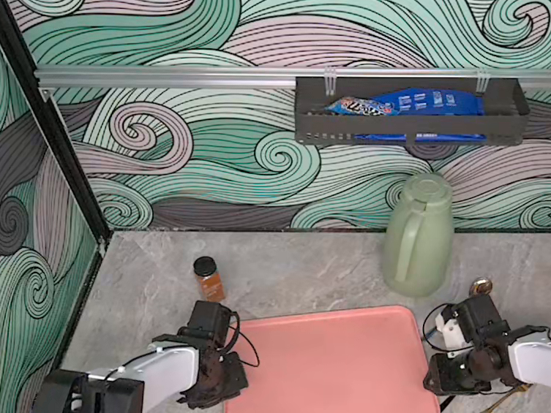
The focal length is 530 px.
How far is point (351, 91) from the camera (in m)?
0.973
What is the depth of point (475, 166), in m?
1.151
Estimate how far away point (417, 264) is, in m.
1.008
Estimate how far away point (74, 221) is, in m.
1.168
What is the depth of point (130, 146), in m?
1.110
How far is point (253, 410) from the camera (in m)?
0.946
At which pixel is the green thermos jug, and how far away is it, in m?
(418, 232), 0.949 m
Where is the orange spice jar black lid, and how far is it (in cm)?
(205, 266), 104.0 cm
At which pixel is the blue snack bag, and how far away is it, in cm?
(406, 101), 94.3 cm
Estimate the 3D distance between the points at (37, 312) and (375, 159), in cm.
73.6
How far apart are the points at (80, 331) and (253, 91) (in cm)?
58.5
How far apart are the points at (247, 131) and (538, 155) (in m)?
0.608
